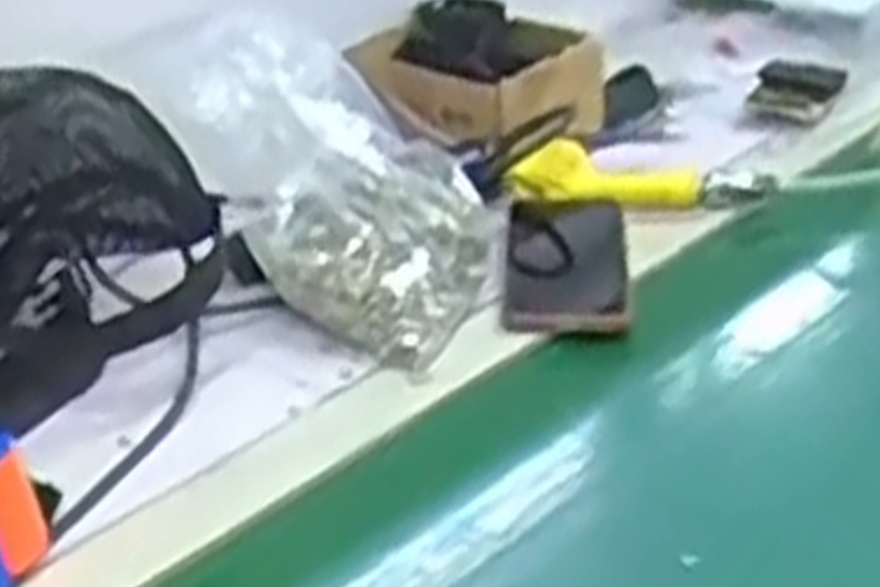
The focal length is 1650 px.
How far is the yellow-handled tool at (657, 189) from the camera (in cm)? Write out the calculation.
Edges: (511, 166), (777, 185)
Physical size parallel to the image plane ≈ 18.1 cm
Apparent size = √((777 − 511)² + (185 − 166)²) = 267 px
Depth = focal length × physical size / apparent size = 1650 × 18.1 / 267 = 111.9 cm
